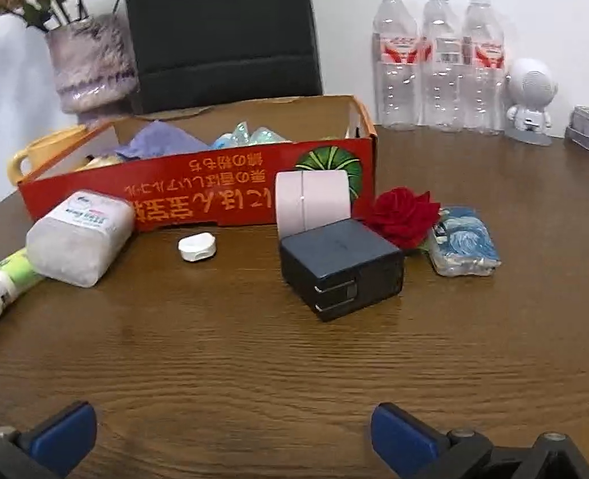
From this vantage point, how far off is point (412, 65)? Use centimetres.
56.3
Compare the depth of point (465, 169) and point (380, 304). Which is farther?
point (465, 169)
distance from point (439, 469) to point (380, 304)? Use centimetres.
18.0
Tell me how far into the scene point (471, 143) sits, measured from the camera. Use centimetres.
55.1
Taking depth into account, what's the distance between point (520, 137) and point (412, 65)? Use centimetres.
19.5
